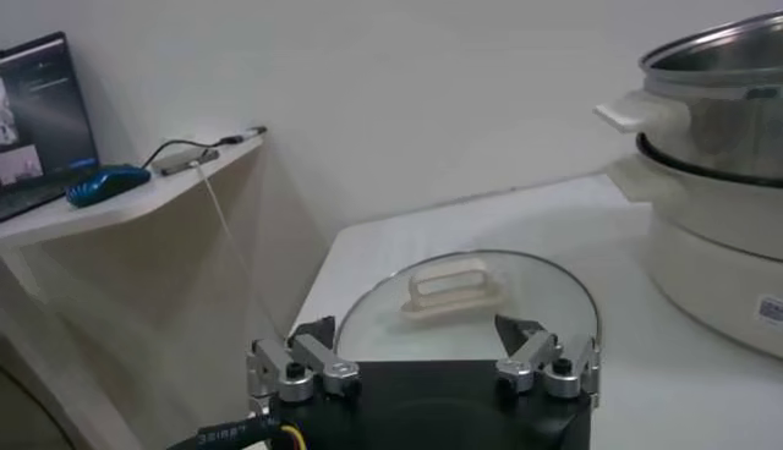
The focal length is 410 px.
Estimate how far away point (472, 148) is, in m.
0.704
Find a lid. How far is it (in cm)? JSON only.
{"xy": [466, 286], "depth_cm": 42.1}
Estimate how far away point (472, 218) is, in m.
0.668
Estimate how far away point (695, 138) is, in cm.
28.5
